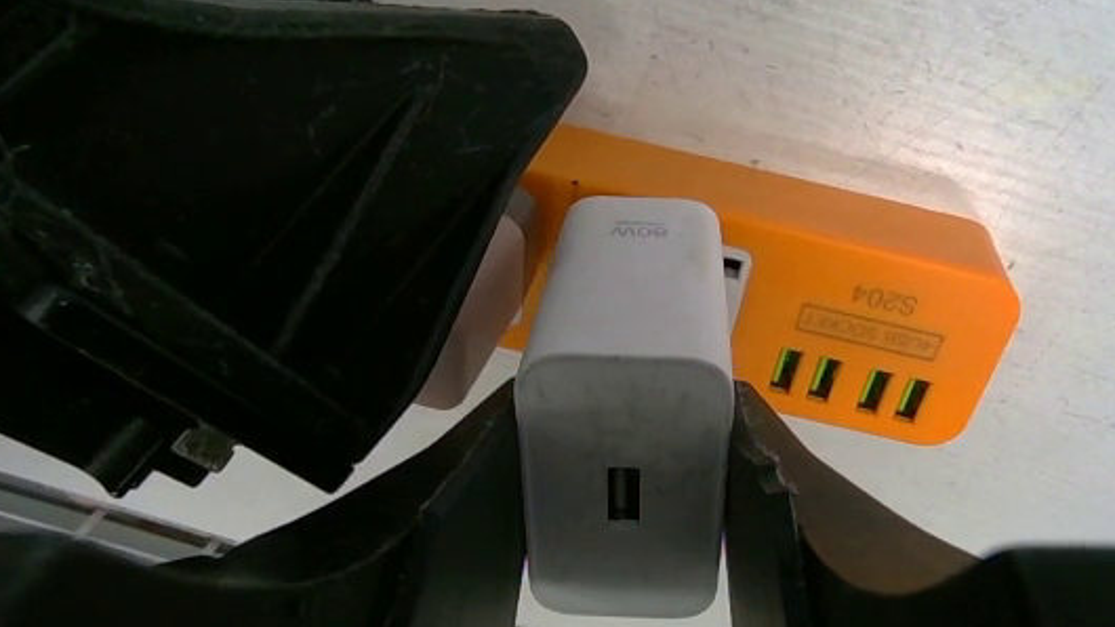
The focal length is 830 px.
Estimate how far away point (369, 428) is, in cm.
11.7
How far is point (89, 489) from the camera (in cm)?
29.5
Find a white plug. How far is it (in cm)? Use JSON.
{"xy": [625, 390], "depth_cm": 11.7}
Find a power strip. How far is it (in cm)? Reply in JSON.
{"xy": [878, 306], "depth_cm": 18.4}
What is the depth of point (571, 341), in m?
0.118
